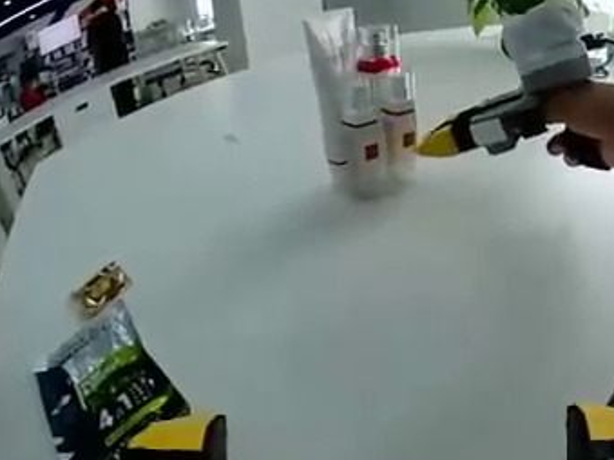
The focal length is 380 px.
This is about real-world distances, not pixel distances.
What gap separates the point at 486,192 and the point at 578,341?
19.3 cm

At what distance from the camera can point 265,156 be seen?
507mm

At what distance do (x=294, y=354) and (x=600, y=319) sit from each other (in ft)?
0.707

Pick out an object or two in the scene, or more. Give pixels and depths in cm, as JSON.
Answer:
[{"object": "small gold packet", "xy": [98, 287], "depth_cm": 34.2}, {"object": "green snack packet", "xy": [107, 390], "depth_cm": 24.1}]

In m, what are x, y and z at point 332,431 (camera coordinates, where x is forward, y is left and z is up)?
(0.194, -0.010, -0.113)

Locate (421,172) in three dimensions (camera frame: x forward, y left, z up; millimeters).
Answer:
(404, -124, 63)

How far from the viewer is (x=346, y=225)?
0.348 metres

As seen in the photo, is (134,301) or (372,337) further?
(134,301)

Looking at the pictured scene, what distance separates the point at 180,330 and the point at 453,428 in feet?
0.678

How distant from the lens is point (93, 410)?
0.745 ft

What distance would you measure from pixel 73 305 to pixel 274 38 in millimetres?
2713

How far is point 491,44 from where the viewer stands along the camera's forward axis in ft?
3.452

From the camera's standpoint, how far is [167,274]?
0.338 metres

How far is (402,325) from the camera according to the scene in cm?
24.5

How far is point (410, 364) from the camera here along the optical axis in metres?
0.219

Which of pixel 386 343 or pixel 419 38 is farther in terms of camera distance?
pixel 419 38

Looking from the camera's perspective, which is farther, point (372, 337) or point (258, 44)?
point (258, 44)

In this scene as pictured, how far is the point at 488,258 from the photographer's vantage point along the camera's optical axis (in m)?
0.279
